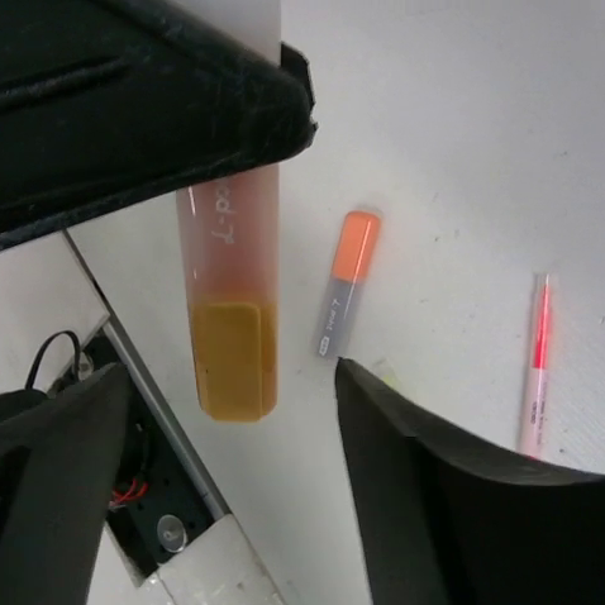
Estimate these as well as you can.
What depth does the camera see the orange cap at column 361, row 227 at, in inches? 12.6 in
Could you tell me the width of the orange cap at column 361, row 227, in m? 0.022 m
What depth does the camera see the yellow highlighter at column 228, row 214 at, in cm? 11.7 cm
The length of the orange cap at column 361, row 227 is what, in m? 0.046 m
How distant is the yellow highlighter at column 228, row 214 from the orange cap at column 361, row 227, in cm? 21.8 cm
